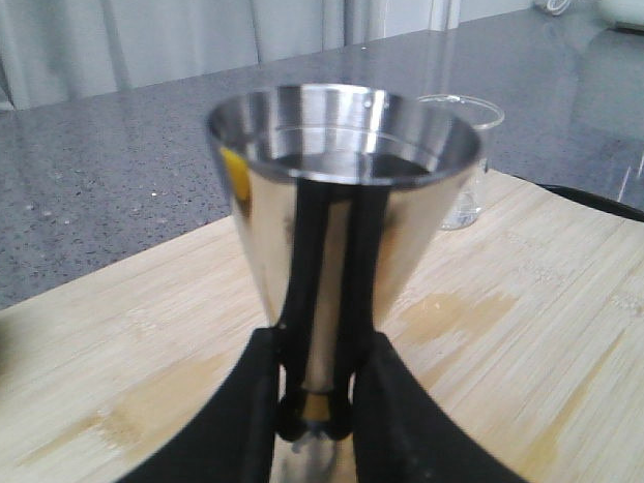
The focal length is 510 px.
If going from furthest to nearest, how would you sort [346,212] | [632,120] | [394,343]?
[632,120], [394,343], [346,212]

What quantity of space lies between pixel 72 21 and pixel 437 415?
21.93 inches

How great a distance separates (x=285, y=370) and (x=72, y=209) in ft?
0.916

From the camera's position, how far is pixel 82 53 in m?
0.520

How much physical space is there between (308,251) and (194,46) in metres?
0.578

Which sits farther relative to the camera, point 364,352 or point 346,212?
point 364,352

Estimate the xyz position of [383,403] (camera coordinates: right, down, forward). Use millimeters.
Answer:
(10, 26, 83)

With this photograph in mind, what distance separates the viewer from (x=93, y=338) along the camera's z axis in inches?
8.10

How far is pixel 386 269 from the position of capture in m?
0.080

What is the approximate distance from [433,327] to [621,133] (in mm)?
349

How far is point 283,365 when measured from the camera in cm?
9.7

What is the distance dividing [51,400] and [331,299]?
0.471ft

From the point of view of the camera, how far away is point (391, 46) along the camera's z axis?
2.433 ft

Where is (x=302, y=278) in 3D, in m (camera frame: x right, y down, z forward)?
(-0.003, 0.006, 0.080)

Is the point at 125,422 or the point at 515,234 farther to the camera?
the point at 515,234

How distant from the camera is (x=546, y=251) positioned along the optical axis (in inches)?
10.28

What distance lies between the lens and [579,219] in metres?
0.289

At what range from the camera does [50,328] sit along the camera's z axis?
0.210 m

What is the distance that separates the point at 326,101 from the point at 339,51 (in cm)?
65.3

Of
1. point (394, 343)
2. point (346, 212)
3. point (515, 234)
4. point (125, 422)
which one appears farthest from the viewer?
point (515, 234)

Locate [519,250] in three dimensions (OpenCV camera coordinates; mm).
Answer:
(100, 5, 262)

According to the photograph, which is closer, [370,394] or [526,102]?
[370,394]

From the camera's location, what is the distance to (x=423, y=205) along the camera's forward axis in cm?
7.3
